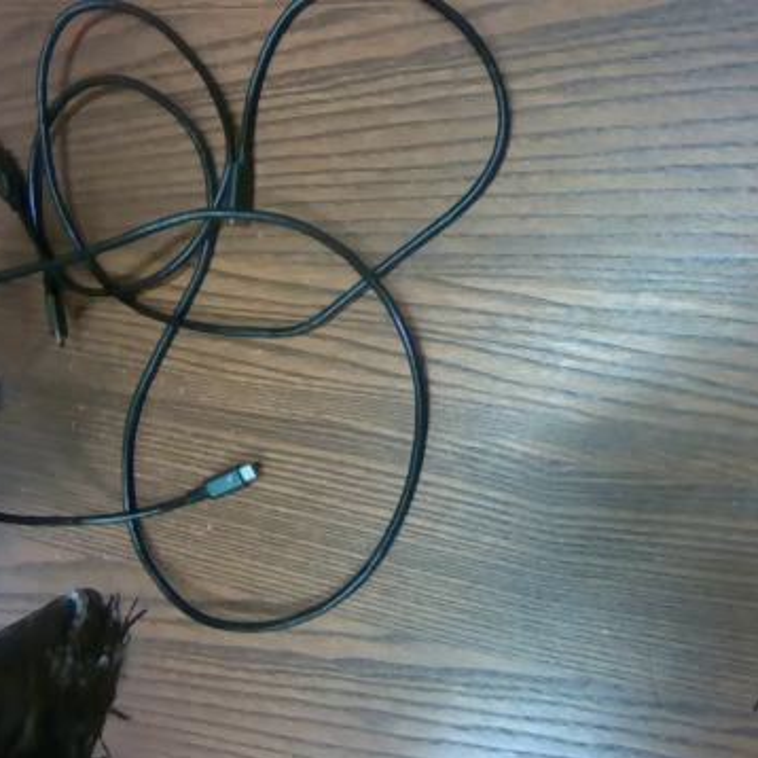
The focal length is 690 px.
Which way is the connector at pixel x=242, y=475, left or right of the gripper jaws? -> Left.
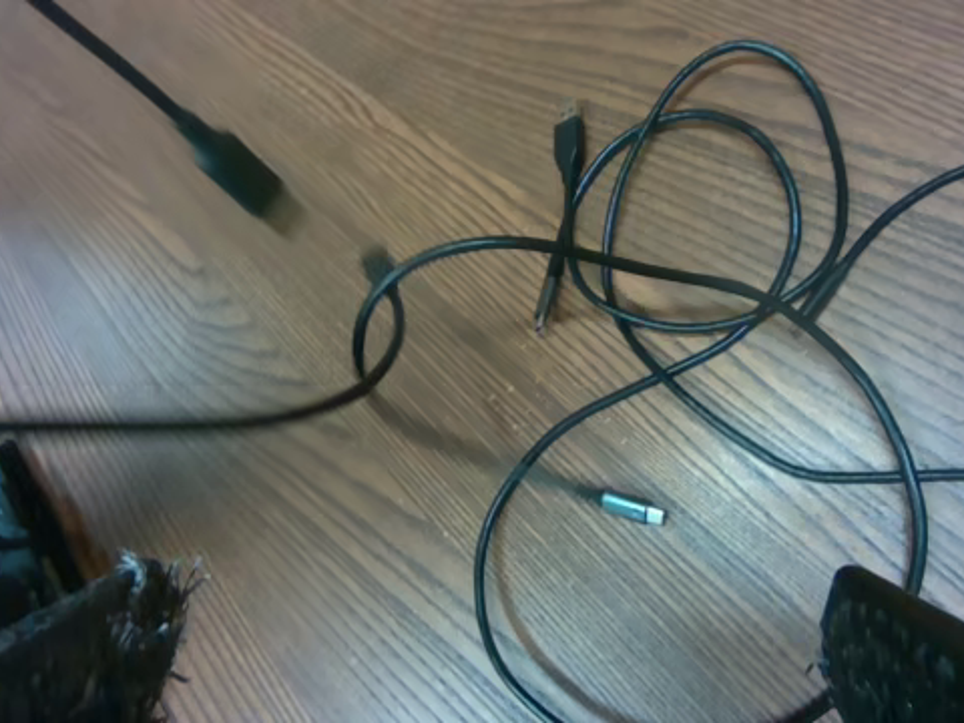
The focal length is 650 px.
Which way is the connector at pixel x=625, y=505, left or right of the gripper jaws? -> Right.
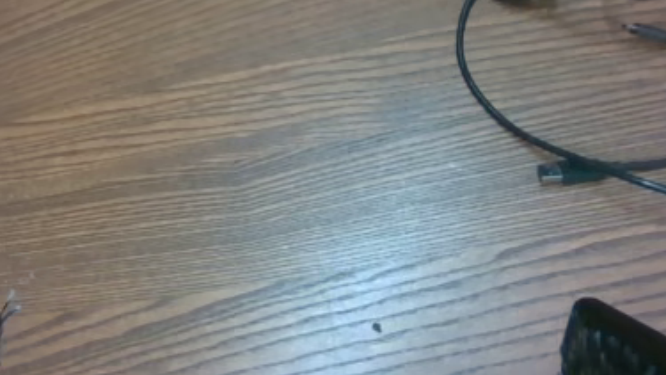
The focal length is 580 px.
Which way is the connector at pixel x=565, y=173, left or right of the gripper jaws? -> Right.
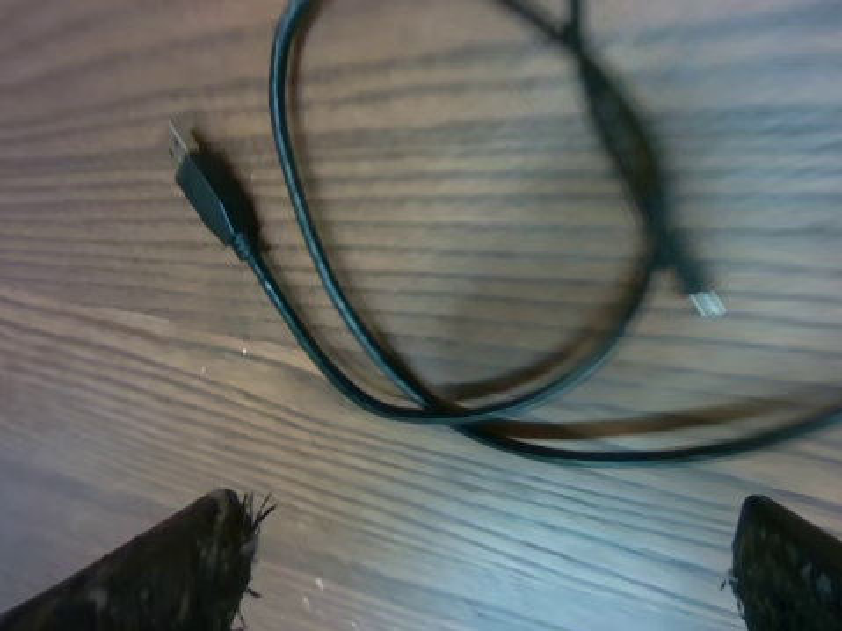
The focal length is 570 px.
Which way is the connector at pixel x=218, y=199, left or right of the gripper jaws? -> Left.
